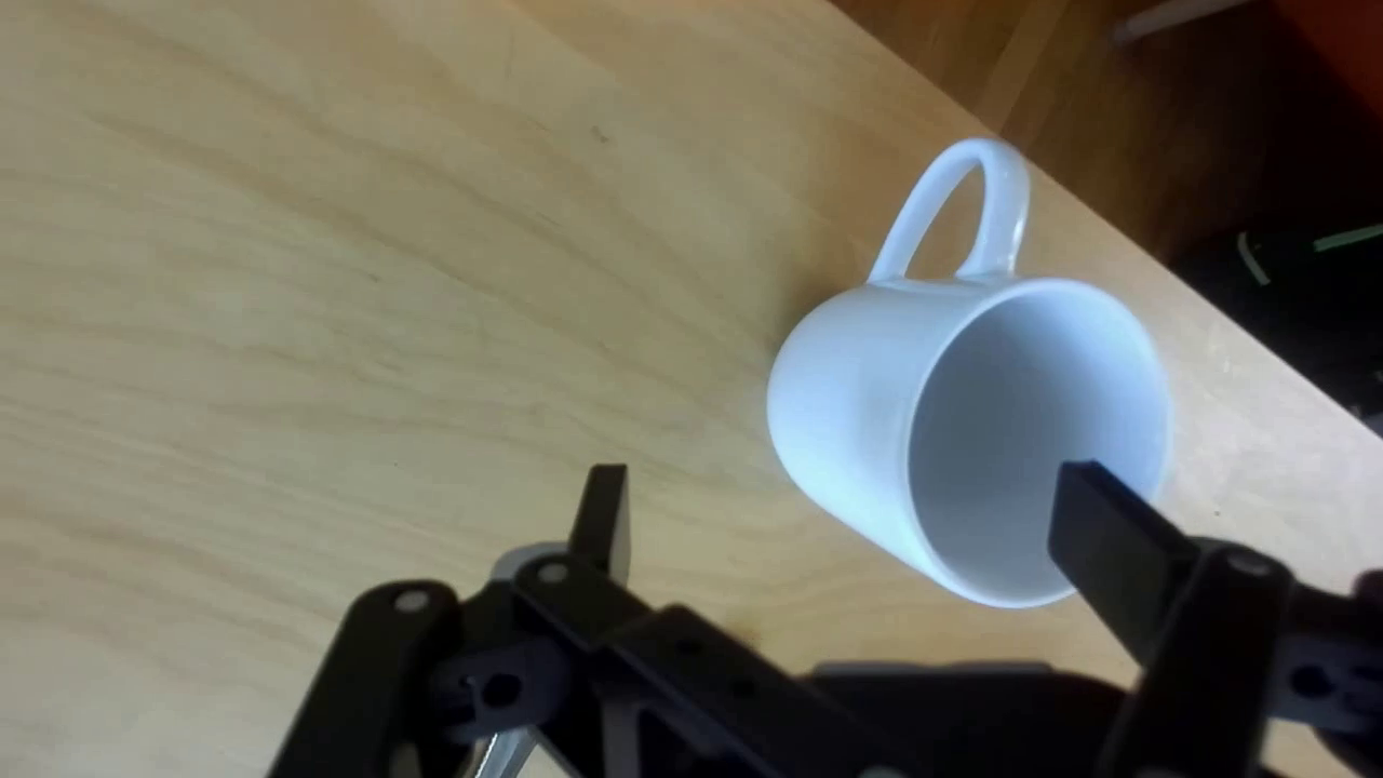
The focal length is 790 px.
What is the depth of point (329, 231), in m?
0.233
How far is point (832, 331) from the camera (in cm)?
24.2
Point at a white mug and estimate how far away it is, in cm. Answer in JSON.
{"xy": [967, 379], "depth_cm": 26.9}
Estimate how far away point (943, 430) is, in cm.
27.6
